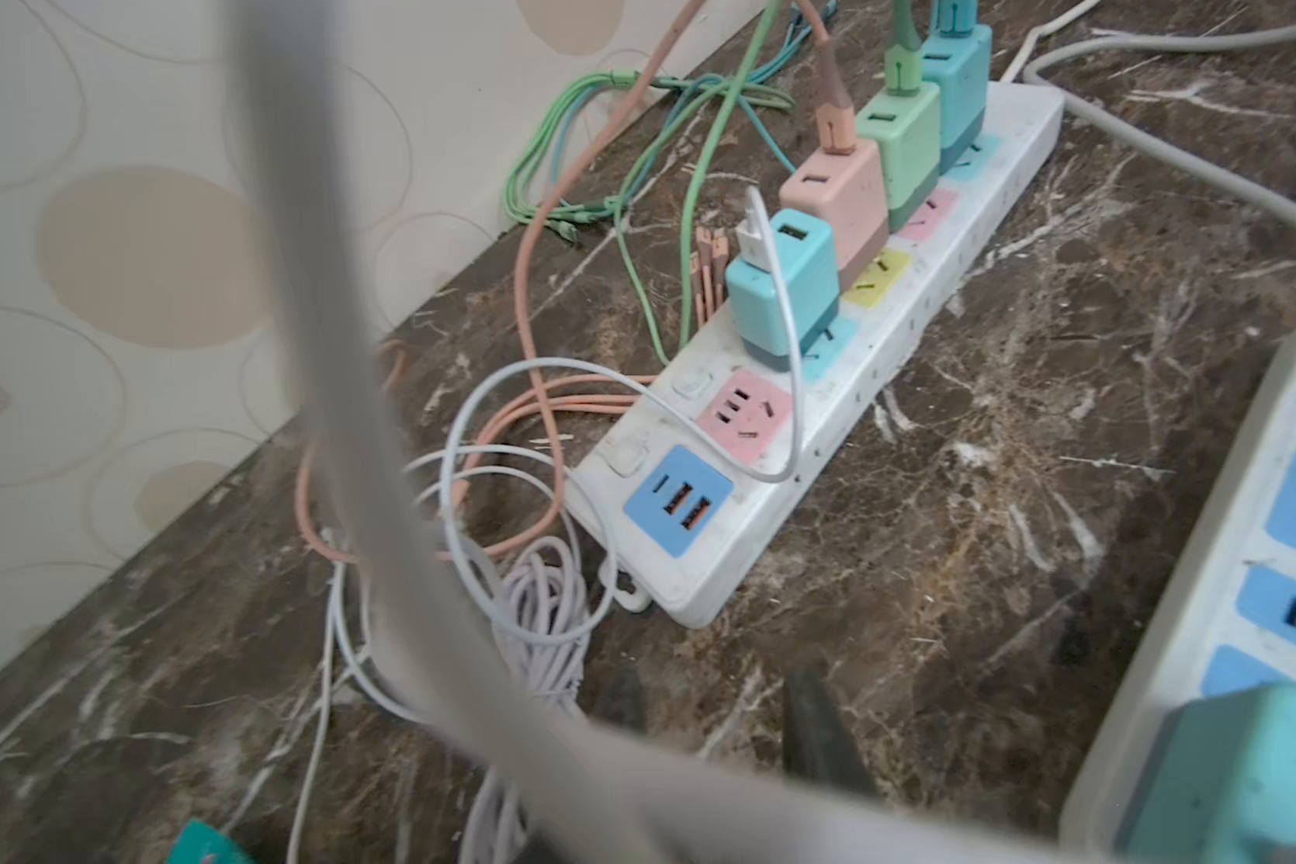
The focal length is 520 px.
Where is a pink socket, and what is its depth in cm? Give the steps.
Location: (746, 411)
Edge pixels: (722, 446), (772, 384)
Span in pixels = √((772 − 722)² + (446 − 384)²) = 80 px
Physical span ≈ 3.2 cm
Distance from the camera = focal length × physical span ÷ span in pixels = 520 × 3.2 ÷ 80 = 20.8 cm
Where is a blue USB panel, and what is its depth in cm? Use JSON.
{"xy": [678, 501], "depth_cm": 20.1}
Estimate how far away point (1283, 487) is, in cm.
14.7
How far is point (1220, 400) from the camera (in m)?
0.191
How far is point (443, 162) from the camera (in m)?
0.401
